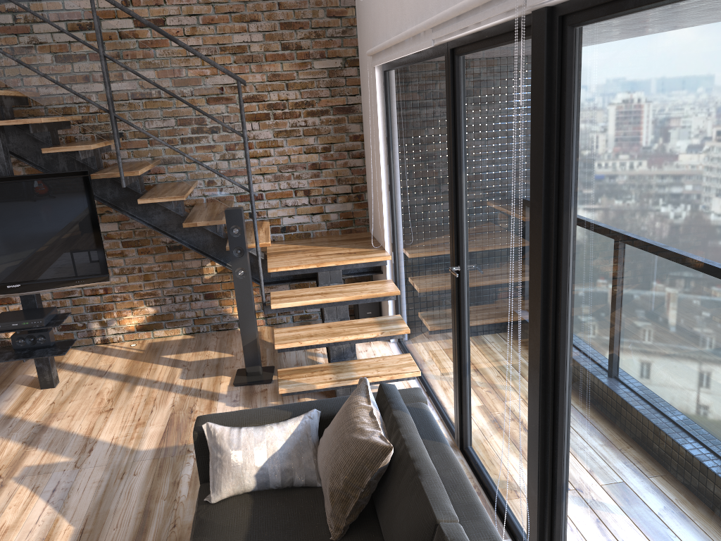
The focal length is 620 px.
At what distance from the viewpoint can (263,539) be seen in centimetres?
218

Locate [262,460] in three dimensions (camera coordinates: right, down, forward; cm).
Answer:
(-38, 70, 242)

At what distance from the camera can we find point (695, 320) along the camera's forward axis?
1368 millimetres

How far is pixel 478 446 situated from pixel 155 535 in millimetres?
1572

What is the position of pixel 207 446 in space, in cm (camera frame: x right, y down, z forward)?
(-63, 68, 256)

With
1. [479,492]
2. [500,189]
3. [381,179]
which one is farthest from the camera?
[381,179]

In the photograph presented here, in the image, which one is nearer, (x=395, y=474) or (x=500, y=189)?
(x=395, y=474)

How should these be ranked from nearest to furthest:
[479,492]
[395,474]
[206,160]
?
[395,474], [479,492], [206,160]

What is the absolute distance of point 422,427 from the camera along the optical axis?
244 centimetres

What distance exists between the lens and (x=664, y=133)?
141 centimetres

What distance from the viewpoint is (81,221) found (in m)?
4.04

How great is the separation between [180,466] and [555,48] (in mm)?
2750

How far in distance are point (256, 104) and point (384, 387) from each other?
10.2 ft

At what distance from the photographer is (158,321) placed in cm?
526

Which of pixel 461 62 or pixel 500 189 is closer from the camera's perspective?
pixel 500 189

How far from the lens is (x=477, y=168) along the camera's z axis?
2680mm

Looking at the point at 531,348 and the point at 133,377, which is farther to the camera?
the point at 133,377

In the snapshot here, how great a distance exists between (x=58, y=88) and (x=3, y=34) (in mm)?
406

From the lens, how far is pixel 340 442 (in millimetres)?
2265

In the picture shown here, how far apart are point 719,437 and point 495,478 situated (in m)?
1.67

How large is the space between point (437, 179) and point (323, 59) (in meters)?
2.15

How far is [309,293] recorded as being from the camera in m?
4.36

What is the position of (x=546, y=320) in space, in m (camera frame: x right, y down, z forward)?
(0.61, 0.13, 2.06)
